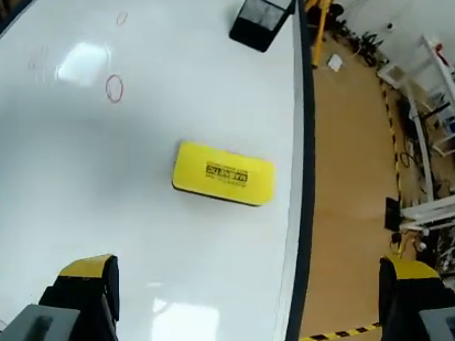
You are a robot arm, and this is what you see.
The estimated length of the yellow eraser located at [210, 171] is 0.109 m.
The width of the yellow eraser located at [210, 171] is 0.050 m.
